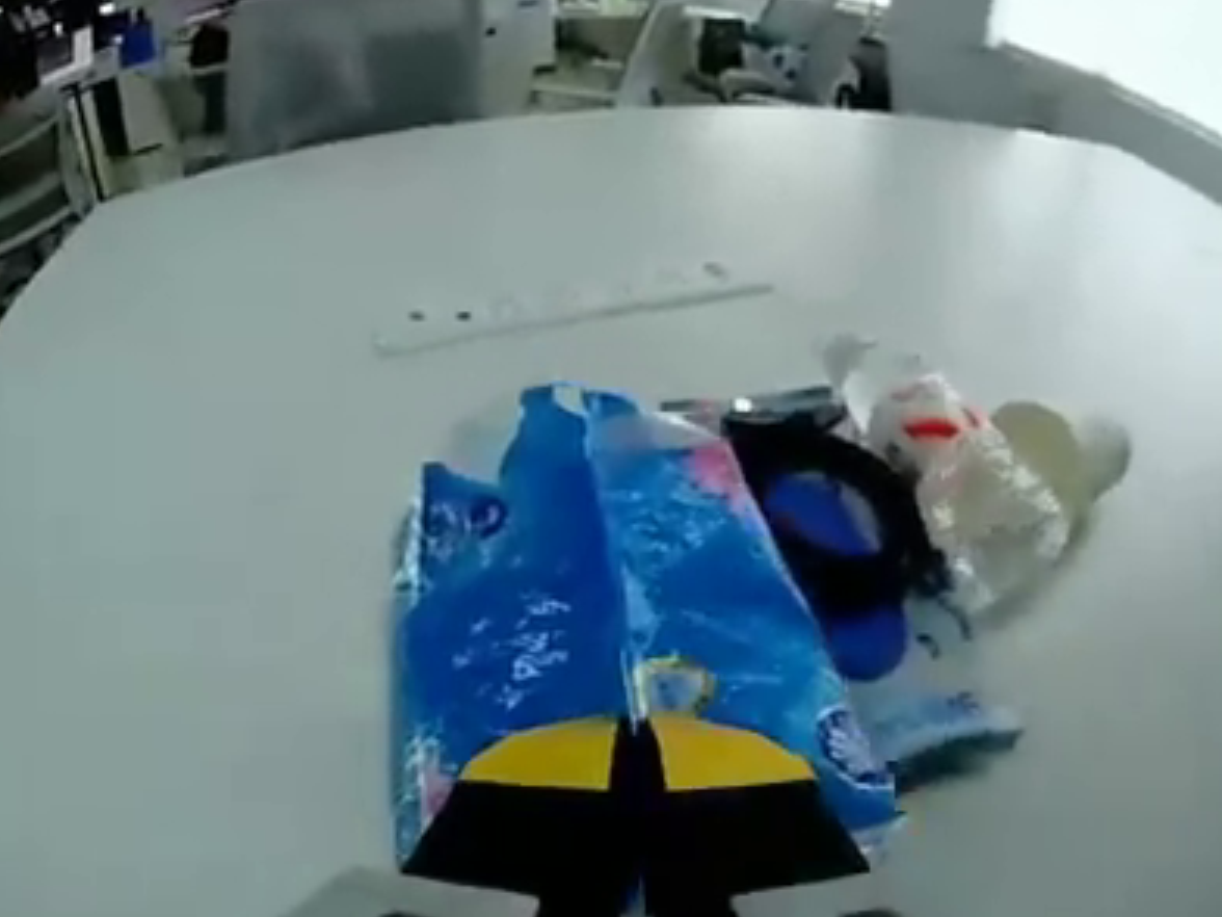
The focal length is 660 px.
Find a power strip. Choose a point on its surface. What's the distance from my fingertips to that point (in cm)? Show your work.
Where the fingertips would meet: pixel (650, 655), depth ≈ 12.4 cm
Power strip: pixel (422, 329), depth ≈ 28.1 cm
Ahead = object depth − fingertip depth = 28.1 − 12.4 = 15.7 cm
Right of the fingertips ≈ -10.5 cm
Down from the fingertips ≈ -8.2 cm
Straight-line distance = √(ahead² + right² + down²) = √(15.7² + (-10.5)² + (-8.2)²) = 20.6 cm
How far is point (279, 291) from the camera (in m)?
0.302
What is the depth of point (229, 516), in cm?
20.3
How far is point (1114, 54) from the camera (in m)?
1.570
